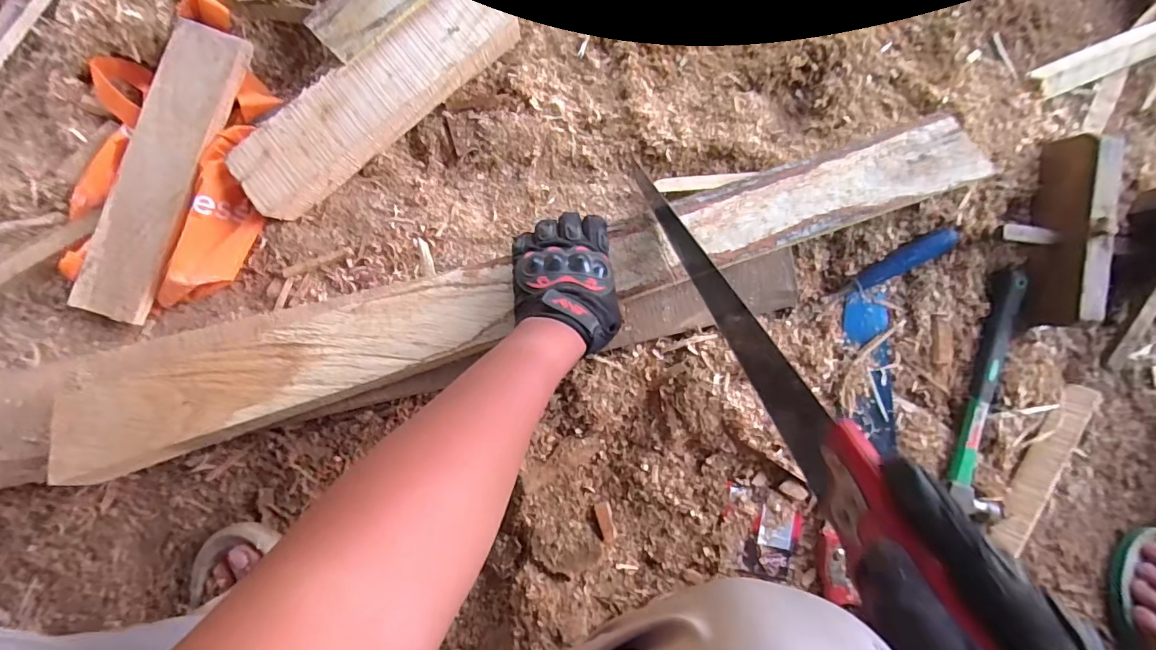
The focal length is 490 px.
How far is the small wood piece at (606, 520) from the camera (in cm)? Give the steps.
Opposite edges: (600, 501), (612, 544)
Actual size ≈ 4.9 cm
Apparent size = √((612 - 600)² + (544 - 501)²) = 45 px
Depth = focal length · actual size / apparent size = 490 · 4.9 / 45 = 53.4 cm
